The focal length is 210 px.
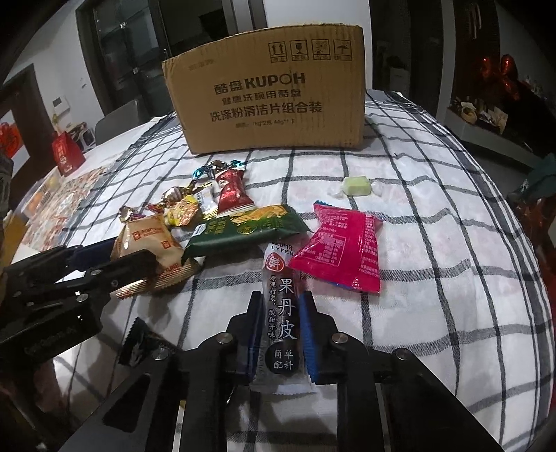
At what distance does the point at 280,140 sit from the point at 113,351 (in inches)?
10.91

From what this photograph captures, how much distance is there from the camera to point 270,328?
102mm

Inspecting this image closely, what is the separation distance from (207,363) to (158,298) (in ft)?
0.36

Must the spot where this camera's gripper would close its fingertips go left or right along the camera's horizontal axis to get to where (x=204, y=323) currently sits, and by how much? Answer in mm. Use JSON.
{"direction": "left", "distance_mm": 52}

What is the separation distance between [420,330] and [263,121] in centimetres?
25.0

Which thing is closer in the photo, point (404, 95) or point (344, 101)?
point (344, 101)

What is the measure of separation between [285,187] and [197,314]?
137mm

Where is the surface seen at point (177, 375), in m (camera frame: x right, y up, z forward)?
(-0.036, -0.047, 0.057)

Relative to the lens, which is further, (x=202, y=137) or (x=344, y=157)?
(x=202, y=137)

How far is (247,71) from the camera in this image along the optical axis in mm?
172

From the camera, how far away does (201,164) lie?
0.26m

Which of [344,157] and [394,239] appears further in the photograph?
[344,157]

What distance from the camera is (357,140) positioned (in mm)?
219

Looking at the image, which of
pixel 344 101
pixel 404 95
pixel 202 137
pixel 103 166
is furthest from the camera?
pixel 404 95

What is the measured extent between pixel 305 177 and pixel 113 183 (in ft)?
1.15

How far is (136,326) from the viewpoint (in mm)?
119

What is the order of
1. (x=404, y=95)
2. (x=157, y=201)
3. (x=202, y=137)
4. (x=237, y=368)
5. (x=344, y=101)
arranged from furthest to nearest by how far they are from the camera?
(x=404, y=95), (x=202, y=137), (x=157, y=201), (x=344, y=101), (x=237, y=368)

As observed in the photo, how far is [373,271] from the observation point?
0.382 ft

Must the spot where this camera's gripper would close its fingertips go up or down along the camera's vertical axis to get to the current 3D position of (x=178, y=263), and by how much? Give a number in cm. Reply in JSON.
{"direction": "up", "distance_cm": 1.9}

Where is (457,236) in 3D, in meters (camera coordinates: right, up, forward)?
(0.152, 0.002, 0.139)

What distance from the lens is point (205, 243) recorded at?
0.14 m

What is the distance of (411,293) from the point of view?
4.75 inches

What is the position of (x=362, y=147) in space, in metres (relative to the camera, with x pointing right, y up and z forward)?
(0.102, 0.116, 0.238)

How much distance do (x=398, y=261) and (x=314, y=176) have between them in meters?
0.12

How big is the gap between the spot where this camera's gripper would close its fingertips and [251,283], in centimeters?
2.6

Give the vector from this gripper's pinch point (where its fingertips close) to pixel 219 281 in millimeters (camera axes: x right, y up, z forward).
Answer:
(-45, 7, 18)

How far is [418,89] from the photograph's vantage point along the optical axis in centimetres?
193.7
